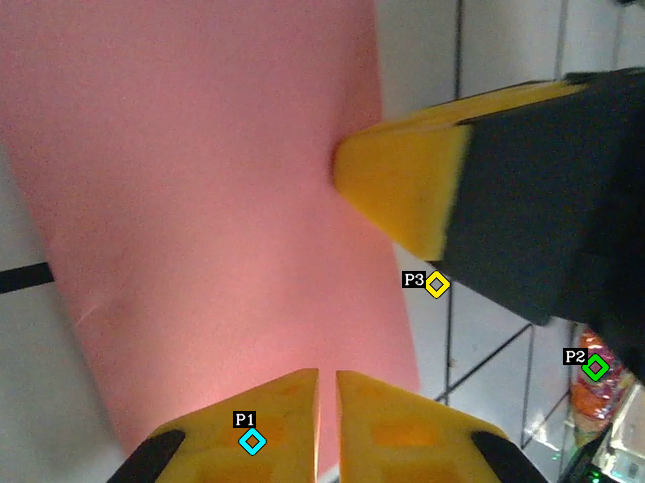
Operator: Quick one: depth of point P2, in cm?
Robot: About 30.4 centimeters.
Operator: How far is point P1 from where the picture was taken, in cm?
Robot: About 7.2 centimeters.
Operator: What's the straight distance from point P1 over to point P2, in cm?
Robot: About 32.8 centimeters.
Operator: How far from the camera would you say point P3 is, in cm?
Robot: About 16.8 centimeters.
